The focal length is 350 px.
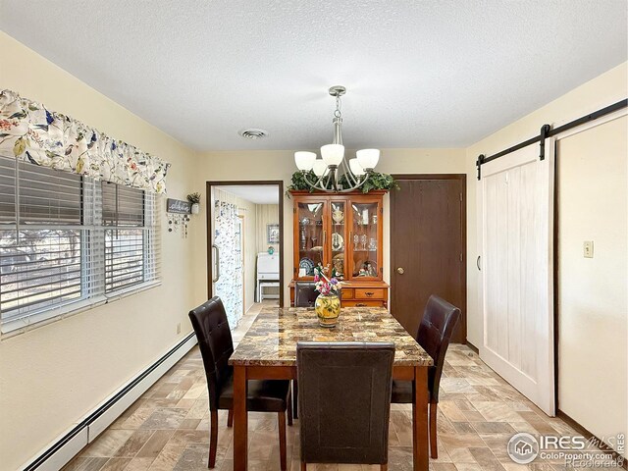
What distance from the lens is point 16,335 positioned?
173cm

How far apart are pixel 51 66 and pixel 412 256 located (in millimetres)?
3620

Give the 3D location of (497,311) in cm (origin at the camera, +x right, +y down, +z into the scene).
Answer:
(176, 73, 334)

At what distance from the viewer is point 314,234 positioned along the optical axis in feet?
13.0

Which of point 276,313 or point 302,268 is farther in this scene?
point 302,268

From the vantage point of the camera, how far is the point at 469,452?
2166 millimetres

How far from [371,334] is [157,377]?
2.16m

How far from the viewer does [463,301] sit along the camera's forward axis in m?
4.12

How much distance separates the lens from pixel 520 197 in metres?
2.92

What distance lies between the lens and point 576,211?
2.36 m

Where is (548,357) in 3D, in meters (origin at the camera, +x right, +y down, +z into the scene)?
(1.72, 0.90, 2.56)

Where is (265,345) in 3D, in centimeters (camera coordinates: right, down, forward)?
(-27, 61, 193)

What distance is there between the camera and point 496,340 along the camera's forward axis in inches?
133

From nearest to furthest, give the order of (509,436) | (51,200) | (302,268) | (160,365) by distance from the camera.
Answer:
(51,200), (509,436), (160,365), (302,268)

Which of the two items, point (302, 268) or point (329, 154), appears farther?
point (302, 268)

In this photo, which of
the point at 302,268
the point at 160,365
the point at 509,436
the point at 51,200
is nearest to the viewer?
the point at 51,200

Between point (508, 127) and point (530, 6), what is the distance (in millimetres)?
1905

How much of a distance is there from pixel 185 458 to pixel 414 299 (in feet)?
9.47

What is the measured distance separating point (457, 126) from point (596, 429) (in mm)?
2481

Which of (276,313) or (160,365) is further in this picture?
(160,365)

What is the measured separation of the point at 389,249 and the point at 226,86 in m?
2.61

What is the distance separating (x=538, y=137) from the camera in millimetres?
2684

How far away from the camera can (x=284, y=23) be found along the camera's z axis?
1.60 metres
